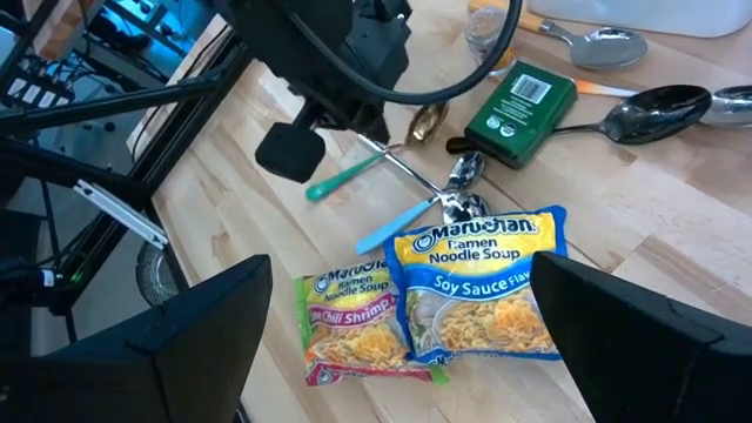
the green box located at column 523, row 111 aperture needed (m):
0.083
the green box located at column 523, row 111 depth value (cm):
32.6
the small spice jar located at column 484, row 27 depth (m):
0.340
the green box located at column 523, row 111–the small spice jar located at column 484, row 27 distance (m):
0.085
